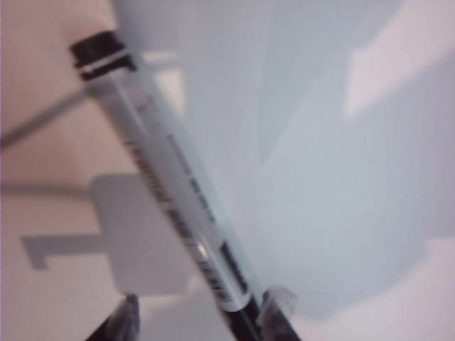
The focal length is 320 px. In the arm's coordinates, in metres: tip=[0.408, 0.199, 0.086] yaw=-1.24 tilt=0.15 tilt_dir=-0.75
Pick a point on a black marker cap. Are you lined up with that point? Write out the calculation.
Black marker cap: pixel (90, 50)
Where the gripper would land: (198, 214)
Error right in the picture ≈ -0.030 m
Error up in the picture ≈ 0.063 m
Picture right, in the arm's axes = (cos(yaw), sin(yaw)) = (cos(-1.24), sin(-1.24)) = (0.325, -0.946)
Picture up, in the arm's axes = (-sin(yaw), cos(yaw)) = (0.946, 0.325)
Move = error right * picture right + error up * picture up = -0.030 * (0.325, -0.946) + 0.063 * (0.946, 0.325) = (0.050, 0.049) m
Target = tip + move = (0.408, 0.199) + (0.050, 0.049) = (0.458, 0.248) m
Length of the move = sqrt(0.050^2 + 0.049^2) = 0.070 m
Lined up (within 0.02 m)? 0.070 >= 0.02, so no
